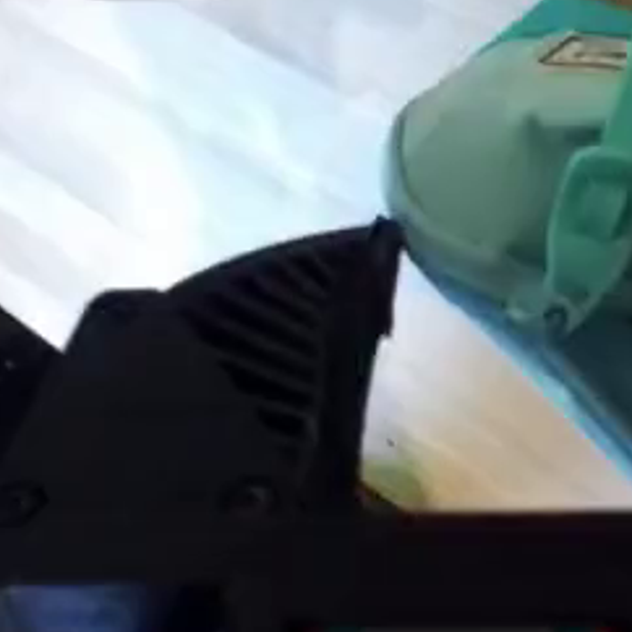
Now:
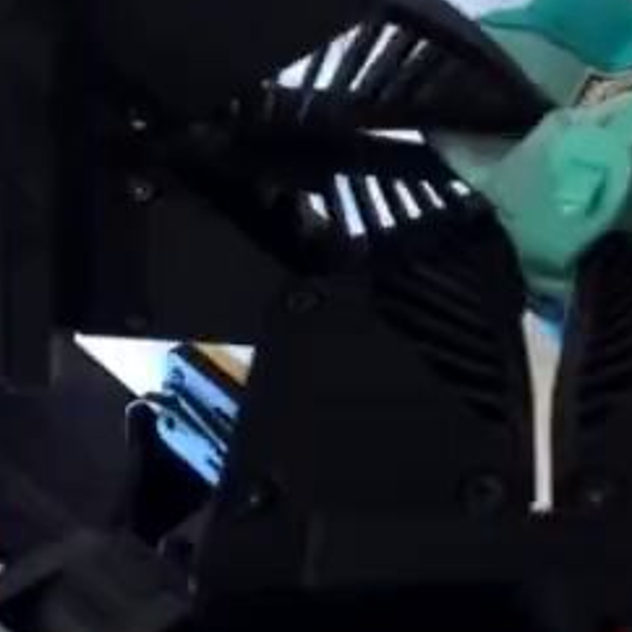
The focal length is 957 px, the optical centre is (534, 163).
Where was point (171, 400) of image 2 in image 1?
hidden
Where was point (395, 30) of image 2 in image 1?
moved
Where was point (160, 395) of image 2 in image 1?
hidden
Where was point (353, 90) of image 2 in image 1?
moved
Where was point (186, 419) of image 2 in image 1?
hidden
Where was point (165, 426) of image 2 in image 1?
hidden
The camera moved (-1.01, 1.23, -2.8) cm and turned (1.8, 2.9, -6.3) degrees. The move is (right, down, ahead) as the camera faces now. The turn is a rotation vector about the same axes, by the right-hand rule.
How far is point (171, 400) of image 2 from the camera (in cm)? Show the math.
In image 1: hidden, so can't triangulate
Estimated depth ≈ 49.0 cm
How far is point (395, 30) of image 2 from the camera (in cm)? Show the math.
In image 1: it moved, so can't triangulate
Estimated depth ≈ 19.4 cm
